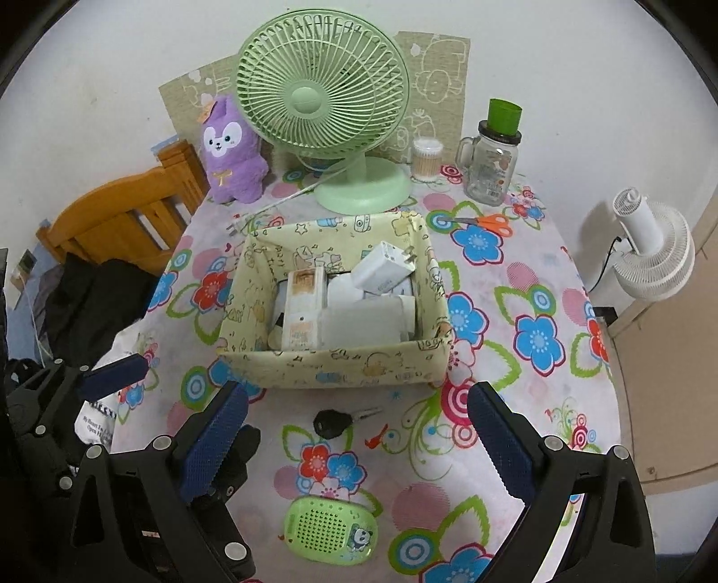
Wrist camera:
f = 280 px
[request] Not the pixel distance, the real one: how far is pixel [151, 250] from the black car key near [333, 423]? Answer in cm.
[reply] 84.0 centimetres
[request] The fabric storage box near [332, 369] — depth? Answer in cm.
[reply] 22.6 centimetres
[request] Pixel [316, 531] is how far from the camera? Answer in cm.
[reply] 20.3 centimetres
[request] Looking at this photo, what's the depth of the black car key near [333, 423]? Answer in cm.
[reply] 26.9 centimetres
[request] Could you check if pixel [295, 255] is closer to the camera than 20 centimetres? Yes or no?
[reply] no
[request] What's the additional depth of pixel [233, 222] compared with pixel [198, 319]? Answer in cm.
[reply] 10.0 centimetres
